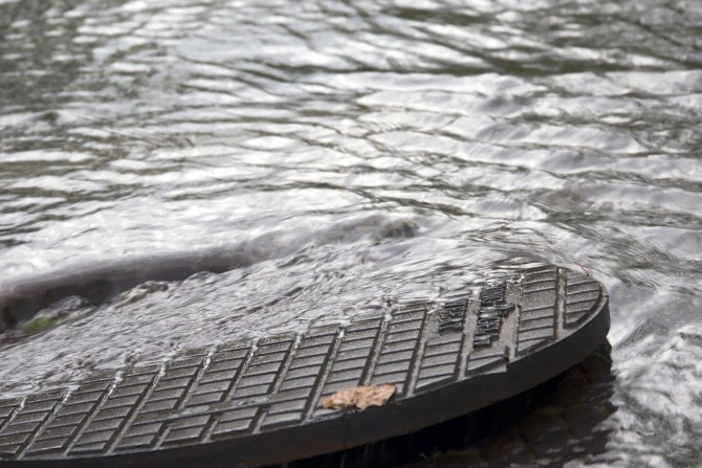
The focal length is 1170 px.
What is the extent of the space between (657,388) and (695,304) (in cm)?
54

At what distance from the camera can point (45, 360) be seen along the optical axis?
363 centimetres

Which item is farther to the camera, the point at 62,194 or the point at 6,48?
the point at 6,48

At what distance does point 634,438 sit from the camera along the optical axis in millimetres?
2948

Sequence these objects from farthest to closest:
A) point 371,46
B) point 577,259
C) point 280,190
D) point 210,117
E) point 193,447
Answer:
1. point 371,46
2. point 210,117
3. point 280,190
4. point 577,259
5. point 193,447

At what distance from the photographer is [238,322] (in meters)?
3.64

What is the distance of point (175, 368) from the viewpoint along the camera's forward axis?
3293mm

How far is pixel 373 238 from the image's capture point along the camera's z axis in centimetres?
425

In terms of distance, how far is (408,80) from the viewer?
6.29m

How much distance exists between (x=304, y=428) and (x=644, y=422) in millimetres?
887

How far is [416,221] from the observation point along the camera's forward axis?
4.33 m

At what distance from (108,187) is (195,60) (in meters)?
2.06

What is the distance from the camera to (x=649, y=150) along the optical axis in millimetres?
5015

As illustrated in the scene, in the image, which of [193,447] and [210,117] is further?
[210,117]

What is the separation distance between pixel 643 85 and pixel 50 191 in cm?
296

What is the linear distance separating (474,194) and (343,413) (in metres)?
1.96

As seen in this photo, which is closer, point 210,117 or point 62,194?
point 62,194

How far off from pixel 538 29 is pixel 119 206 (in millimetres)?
3236

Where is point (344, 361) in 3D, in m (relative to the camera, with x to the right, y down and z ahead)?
(-0.02, 0.34, 3.13)

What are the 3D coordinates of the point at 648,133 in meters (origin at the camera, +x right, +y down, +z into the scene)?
(1.33, -0.45, 5.23)

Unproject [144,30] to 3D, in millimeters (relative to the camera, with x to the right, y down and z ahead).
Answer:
(-1338, -1314, 7580)

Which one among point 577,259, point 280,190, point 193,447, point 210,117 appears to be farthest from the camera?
point 210,117

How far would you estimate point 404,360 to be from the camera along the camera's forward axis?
10.0 feet
